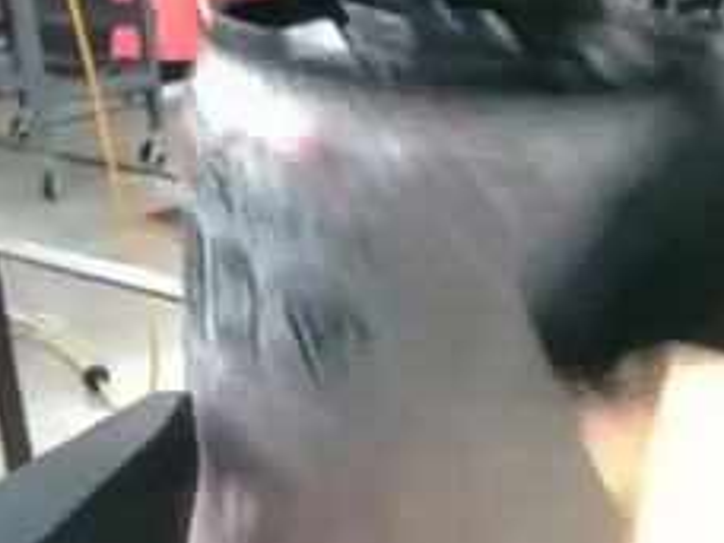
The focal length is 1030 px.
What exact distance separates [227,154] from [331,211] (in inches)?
0.50

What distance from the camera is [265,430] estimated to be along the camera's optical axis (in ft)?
0.315

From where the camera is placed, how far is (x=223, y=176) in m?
0.093

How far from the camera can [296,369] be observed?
0.092 m

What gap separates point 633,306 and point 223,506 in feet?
0.150

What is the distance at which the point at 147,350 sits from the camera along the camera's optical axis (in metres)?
2.758

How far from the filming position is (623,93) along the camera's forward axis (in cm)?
8.8

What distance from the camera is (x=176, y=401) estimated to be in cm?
10.4

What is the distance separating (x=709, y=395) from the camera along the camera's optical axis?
23.22 inches

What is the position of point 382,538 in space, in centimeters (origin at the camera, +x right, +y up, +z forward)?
(0.2, -2.4, 9.5)

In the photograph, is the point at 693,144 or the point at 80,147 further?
the point at 80,147

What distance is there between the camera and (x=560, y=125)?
83mm

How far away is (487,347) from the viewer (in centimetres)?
8.7

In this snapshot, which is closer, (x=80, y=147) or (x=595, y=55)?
(x=595, y=55)

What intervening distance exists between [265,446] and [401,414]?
1.5 cm

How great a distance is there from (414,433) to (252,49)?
1.46 inches

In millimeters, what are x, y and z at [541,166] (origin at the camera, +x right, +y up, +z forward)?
(15, 8, 82)

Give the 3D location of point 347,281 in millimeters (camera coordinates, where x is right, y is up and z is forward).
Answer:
(-1, -1, 87)

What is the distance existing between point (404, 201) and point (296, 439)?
0.026 metres
